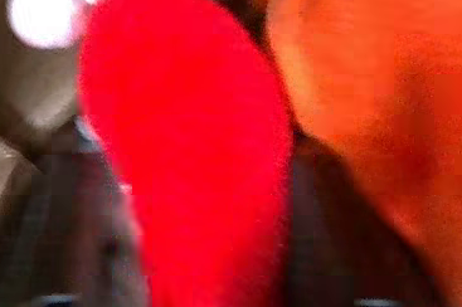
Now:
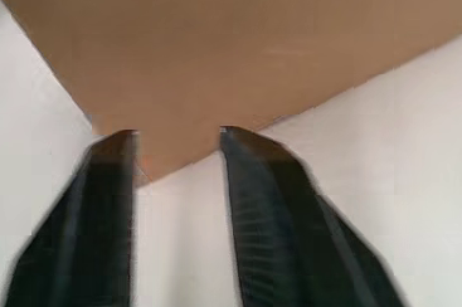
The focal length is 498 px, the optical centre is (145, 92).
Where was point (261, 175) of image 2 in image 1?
on the gripper
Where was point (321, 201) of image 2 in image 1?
on the gripper
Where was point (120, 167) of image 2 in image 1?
on the gripper
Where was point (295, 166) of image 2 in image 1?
on the gripper
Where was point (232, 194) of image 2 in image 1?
on the gripper
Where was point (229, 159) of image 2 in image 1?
on the gripper
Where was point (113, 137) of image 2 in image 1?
on the gripper
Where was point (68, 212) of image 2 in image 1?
on the gripper
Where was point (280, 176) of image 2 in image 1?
on the gripper
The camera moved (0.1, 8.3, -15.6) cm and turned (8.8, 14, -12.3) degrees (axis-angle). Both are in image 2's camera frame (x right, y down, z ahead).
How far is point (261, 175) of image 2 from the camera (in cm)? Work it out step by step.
In image 1: it moves with the camera, so can't triangulate
Depth ≈ 7.6 cm
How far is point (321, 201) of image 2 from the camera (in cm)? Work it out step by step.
In image 1: it moves with the camera, so can't triangulate
Depth ≈ 7.1 cm
